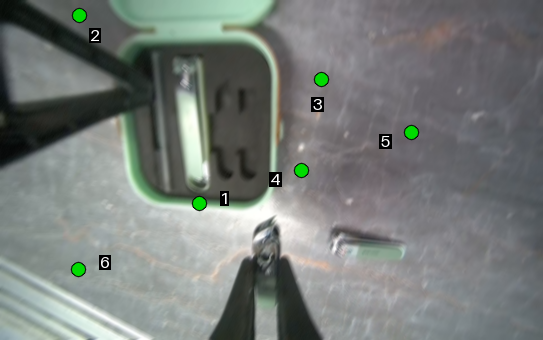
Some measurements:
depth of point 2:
137 mm
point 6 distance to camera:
188 mm
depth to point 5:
131 mm
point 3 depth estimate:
130 mm
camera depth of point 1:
146 mm
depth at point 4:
145 mm
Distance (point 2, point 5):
249 mm
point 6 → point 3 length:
275 mm
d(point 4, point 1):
81 mm
